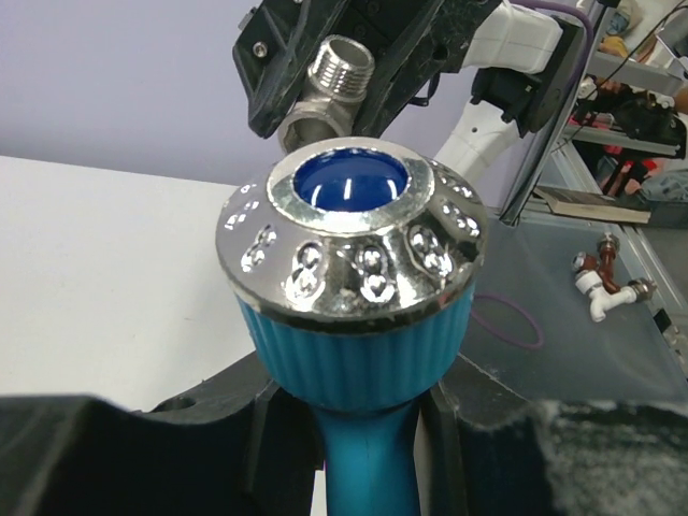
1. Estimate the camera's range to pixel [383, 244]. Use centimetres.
7.2 cm
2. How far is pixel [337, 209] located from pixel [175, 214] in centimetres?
72.3 cm
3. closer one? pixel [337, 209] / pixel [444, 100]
pixel [337, 209]
